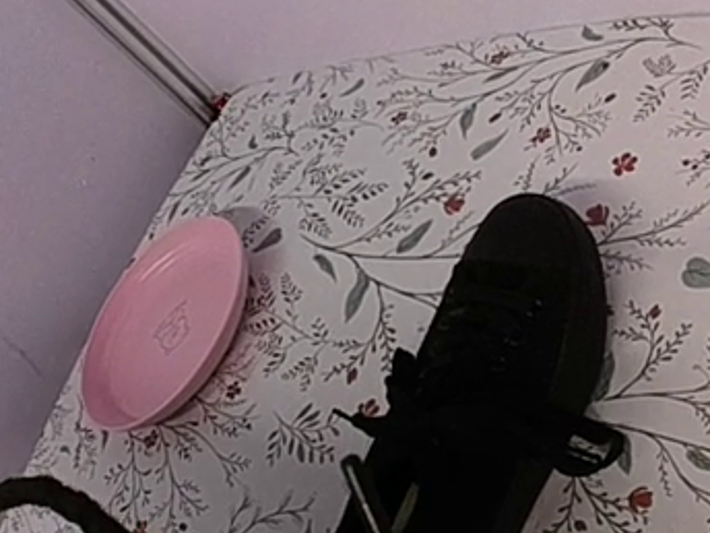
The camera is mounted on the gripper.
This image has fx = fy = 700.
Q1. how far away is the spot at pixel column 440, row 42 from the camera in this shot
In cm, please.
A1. 58.9cm

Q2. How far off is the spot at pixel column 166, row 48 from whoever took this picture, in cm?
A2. 78.0cm

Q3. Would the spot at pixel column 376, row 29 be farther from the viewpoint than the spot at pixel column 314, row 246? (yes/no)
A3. yes

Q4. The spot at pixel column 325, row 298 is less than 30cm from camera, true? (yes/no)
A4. no

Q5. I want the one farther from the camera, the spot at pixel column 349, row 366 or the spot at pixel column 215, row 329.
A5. the spot at pixel column 215, row 329

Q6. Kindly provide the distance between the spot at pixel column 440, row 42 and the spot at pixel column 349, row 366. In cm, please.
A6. 30.8cm

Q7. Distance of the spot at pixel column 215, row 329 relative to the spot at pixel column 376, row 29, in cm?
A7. 29.9cm

